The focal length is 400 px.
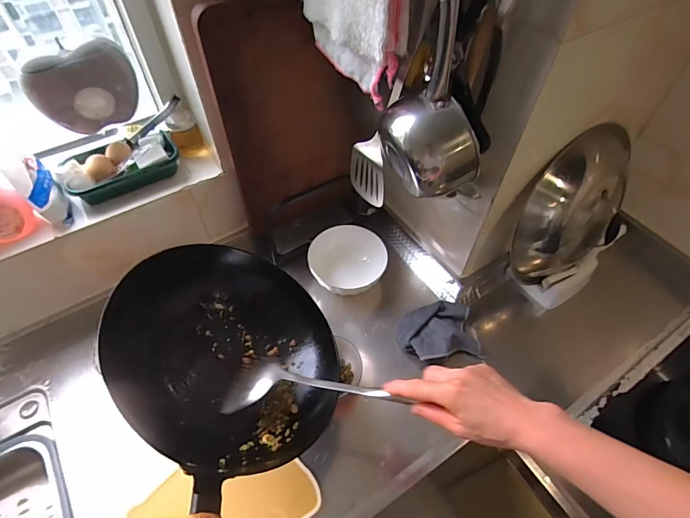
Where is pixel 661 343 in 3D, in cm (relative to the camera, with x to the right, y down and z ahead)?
(62.5, 16.6, 79.5)

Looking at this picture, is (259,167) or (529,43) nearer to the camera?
(529,43)

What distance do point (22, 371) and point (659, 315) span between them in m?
1.264

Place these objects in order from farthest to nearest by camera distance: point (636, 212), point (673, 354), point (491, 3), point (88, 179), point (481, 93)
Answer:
point (636, 212)
point (673, 354)
point (88, 179)
point (481, 93)
point (491, 3)

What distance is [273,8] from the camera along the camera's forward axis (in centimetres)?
52.5

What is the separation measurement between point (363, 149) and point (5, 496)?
34.14 inches

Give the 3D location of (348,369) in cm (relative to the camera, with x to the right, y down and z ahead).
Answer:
(0.6, 19.8, 72.2)

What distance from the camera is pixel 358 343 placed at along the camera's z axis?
1.195 meters

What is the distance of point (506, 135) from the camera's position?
1.836 feet

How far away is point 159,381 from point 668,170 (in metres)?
1.112

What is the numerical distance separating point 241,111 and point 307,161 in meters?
0.199

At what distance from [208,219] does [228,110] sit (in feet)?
0.903

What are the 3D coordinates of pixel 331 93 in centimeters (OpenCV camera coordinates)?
(-2.3, -28.2, 68.6)

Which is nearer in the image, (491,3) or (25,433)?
(491,3)

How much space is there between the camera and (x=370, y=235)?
2.768ft

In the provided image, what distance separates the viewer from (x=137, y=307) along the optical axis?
510 mm

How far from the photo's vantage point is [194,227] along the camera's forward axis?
32.28 inches

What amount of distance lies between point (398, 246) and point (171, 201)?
0.488 meters

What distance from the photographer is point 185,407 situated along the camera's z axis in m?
0.526

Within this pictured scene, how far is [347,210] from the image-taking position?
907 millimetres

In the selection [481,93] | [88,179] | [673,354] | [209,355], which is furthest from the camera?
[673,354]

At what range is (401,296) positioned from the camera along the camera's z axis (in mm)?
938

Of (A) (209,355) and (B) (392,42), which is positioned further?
(A) (209,355)
